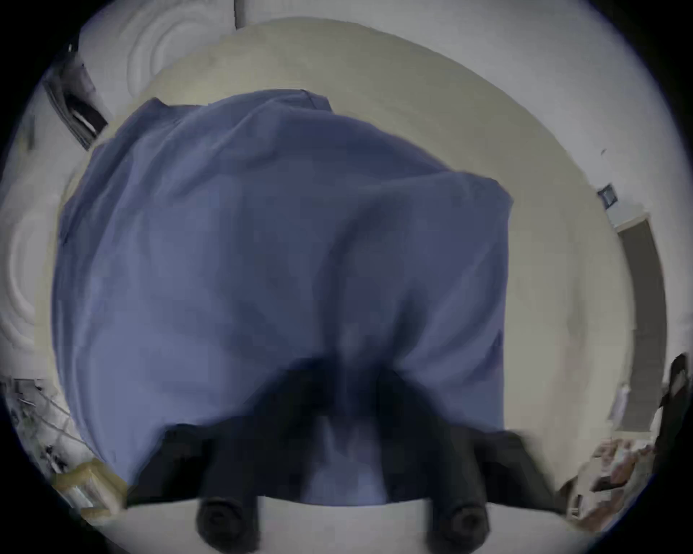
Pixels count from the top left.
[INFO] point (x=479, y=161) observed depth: 0.192 meters
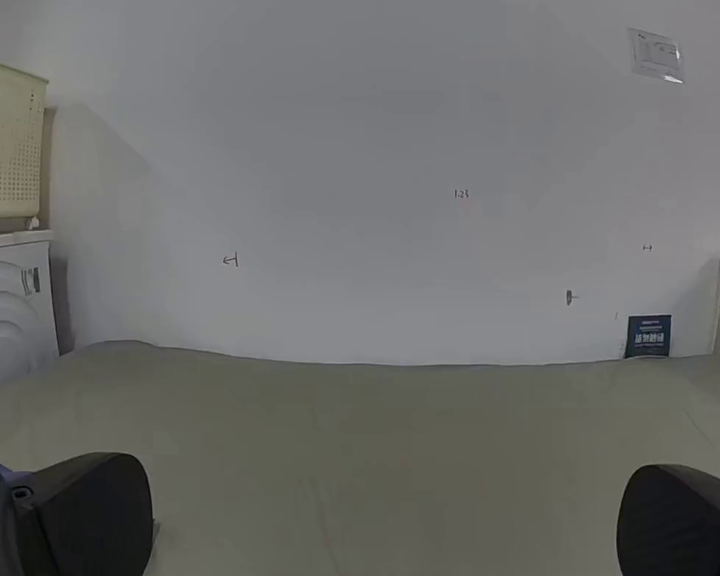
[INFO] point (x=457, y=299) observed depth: 1.127 meters
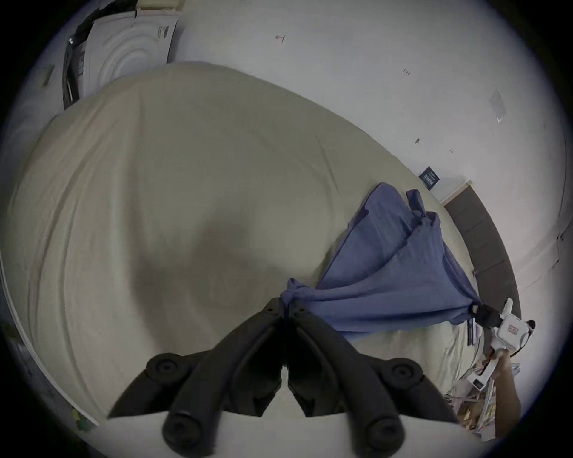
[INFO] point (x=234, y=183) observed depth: 0.187 meters
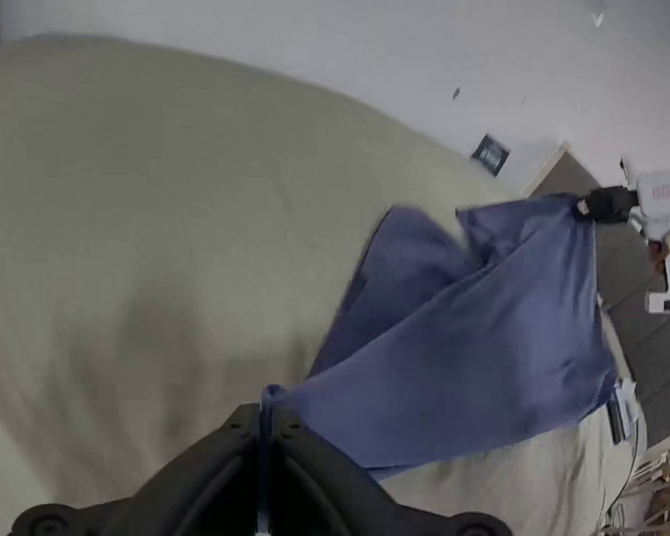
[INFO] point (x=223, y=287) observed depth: 0.215 meters
